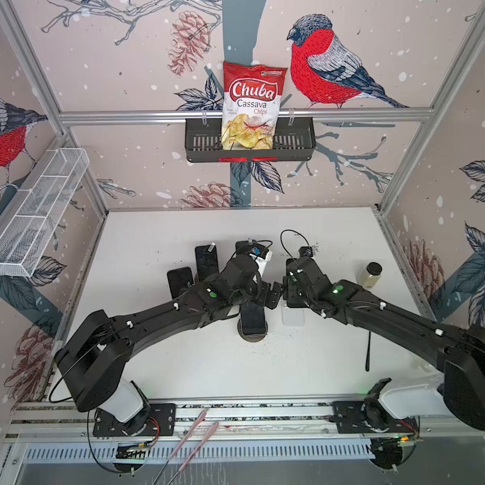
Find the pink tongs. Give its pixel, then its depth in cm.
(192, 429), 72.3 cm
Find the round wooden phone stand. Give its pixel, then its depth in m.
(253, 338), 0.876 m
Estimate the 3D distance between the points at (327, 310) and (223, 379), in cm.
39.3
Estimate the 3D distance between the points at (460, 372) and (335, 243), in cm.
73.1
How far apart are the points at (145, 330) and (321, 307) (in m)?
0.35
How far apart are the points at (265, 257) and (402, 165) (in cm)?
74.0
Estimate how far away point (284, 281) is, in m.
0.79
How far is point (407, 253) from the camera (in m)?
1.13
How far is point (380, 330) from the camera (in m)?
0.65
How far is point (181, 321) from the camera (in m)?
0.53
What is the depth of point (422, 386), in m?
0.55
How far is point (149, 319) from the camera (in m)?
0.50
